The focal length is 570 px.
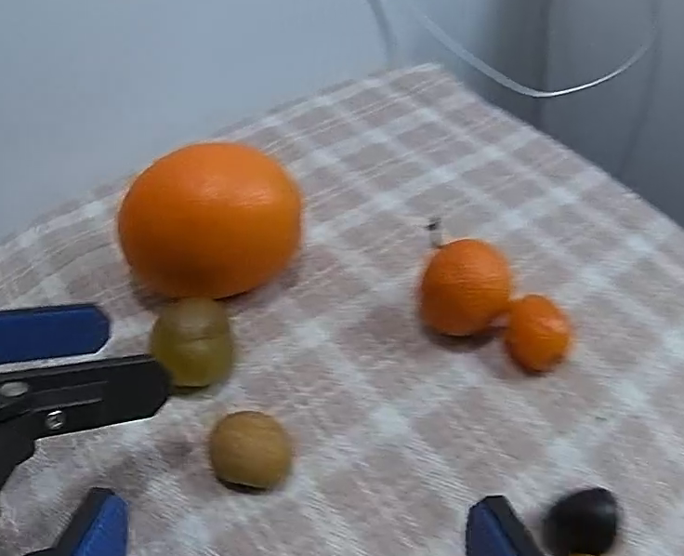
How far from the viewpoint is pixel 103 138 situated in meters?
0.295

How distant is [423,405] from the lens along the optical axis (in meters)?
0.197

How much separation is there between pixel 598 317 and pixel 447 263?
73mm

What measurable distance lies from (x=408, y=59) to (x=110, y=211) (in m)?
0.245

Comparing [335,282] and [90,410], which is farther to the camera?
[335,282]

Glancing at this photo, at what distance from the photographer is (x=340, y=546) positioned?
0.528 feet

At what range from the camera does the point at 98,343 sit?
0.191 meters

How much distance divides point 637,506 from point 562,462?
0.032m

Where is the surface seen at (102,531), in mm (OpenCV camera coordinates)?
(-43, 45, 89)

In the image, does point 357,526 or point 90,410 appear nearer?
point 90,410

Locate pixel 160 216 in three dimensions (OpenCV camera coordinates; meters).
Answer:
(-0.067, -0.024, 0.206)

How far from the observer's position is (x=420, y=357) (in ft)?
0.696

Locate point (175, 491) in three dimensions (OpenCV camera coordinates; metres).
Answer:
(-0.055, 0.070, 0.173)

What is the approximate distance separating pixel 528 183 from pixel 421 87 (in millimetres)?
112

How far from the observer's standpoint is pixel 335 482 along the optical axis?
0.583ft

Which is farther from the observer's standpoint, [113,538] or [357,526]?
[357,526]

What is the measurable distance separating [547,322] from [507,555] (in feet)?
0.407

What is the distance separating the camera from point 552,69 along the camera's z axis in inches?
19.24

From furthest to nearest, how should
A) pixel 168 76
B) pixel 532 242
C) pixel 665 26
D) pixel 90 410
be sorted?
pixel 665 26 → pixel 168 76 → pixel 532 242 → pixel 90 410

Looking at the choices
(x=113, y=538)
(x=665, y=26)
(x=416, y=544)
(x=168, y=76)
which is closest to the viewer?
(x=113, y=538)

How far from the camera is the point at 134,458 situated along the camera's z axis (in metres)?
0.182

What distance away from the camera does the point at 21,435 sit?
0.377 ft

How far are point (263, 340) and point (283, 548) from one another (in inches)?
3.33
